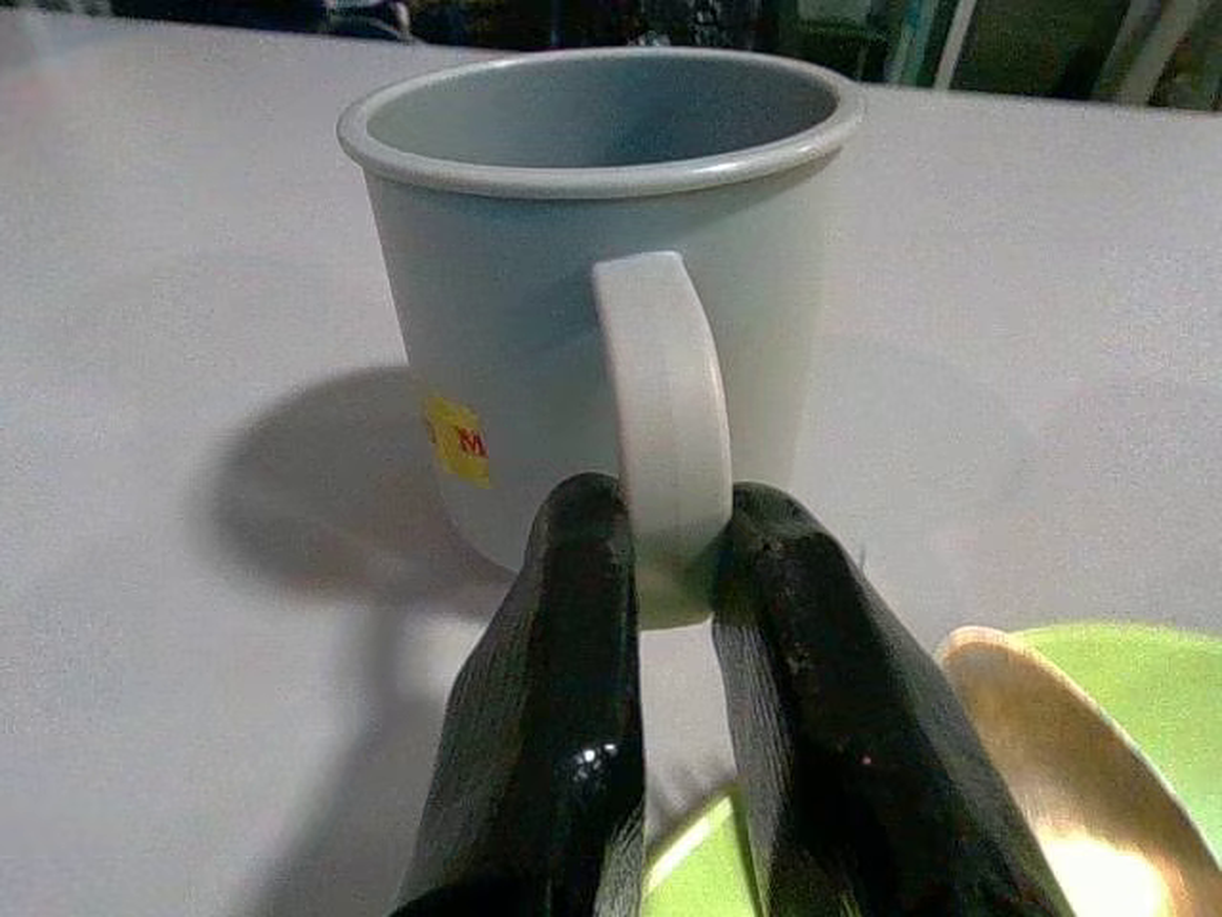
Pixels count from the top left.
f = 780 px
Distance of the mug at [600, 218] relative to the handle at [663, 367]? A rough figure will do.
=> About 27 millimeters apart.
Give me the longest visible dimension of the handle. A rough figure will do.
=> Best guess, 48 millimeters.
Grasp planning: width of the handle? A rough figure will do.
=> Something like 12 millimeters.
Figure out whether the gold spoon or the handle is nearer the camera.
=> Pretty sure it's the handle.
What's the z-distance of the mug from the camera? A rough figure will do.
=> Around 103 millimeters.
